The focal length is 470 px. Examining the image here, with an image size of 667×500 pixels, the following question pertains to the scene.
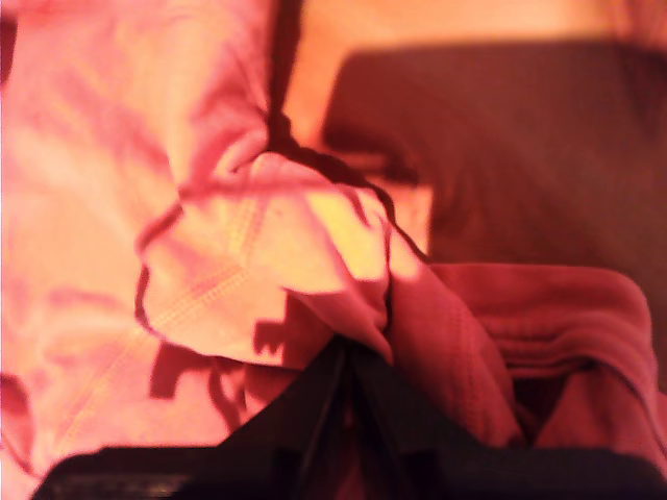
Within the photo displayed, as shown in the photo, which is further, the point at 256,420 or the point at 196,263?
the point at 196,263

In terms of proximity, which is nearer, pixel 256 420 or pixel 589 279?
pixel 256 420

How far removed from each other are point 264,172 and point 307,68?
0.04m

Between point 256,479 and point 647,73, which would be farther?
point 647,73

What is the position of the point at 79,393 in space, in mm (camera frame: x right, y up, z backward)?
(-83, -46, -152)

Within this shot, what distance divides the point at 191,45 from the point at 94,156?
0.05 metres

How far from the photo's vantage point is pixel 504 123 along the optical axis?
0.12 m

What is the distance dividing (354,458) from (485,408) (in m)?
0.04

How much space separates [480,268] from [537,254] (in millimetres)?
15

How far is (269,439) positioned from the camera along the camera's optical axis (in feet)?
0.26

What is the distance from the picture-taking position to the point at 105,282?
0.15 metres

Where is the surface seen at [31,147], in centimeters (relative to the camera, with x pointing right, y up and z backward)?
(-10.1, 3.4, -15.6)

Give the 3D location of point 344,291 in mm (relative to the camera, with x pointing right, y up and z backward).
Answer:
(1, -9, -108)

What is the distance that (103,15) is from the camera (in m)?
0.15

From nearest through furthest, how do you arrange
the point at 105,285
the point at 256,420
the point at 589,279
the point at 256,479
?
the point at 256,479 → the point at 256,420 → the point at 589,279 → the point at 105,285

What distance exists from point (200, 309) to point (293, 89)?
6.8cm

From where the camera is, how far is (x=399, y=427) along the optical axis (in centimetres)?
8.3

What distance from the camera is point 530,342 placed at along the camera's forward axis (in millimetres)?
107

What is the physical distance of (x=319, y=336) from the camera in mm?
118

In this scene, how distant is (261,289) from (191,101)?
52 mm

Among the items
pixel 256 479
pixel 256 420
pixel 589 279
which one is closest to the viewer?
pixel 256 479

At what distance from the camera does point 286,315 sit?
119 mm

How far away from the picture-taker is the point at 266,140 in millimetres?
130
